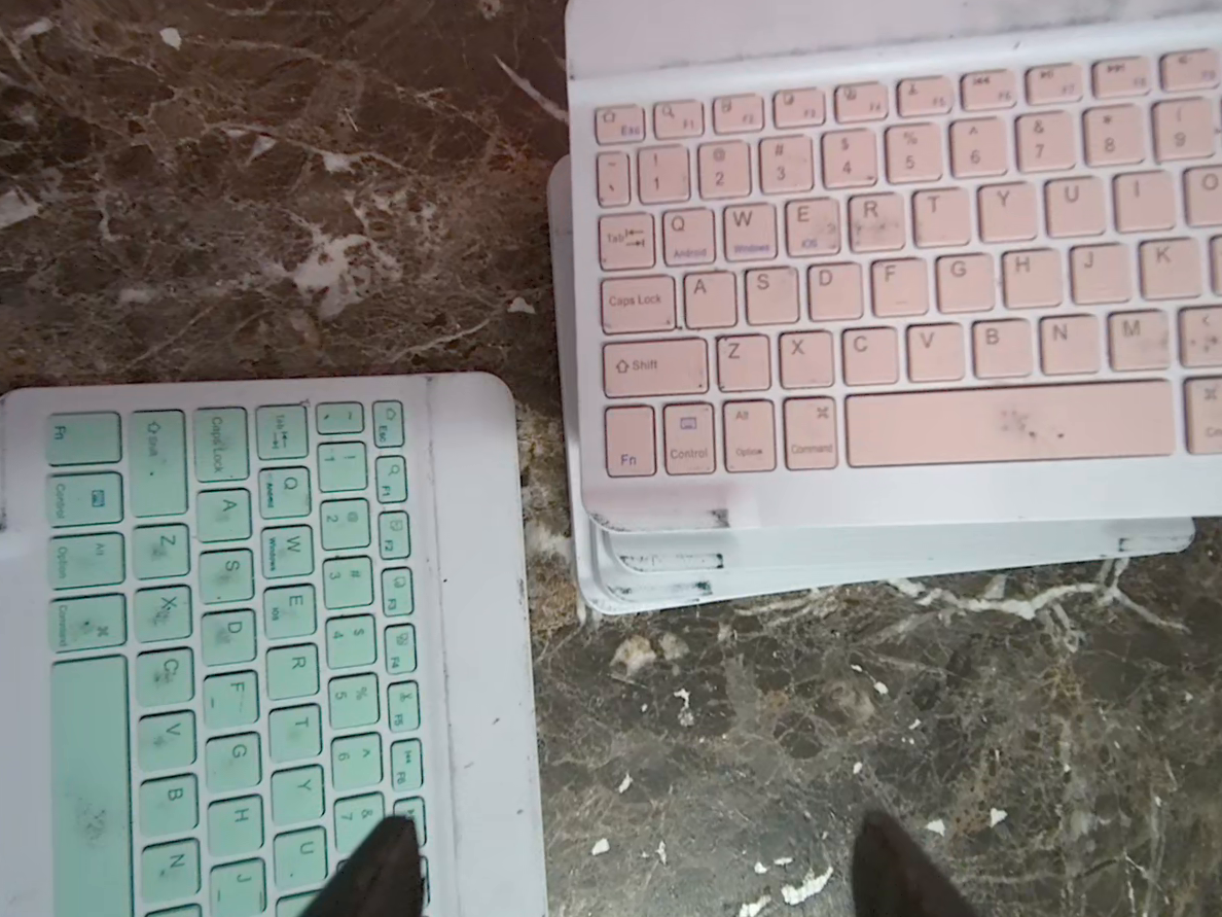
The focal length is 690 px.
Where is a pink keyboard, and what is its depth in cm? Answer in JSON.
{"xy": [931, 268], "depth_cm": 18.0}
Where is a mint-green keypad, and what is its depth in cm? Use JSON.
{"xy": [87, 560], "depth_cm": 19.9}
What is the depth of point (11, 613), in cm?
19.3
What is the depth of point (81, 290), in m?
0.211
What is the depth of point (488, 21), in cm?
25.3
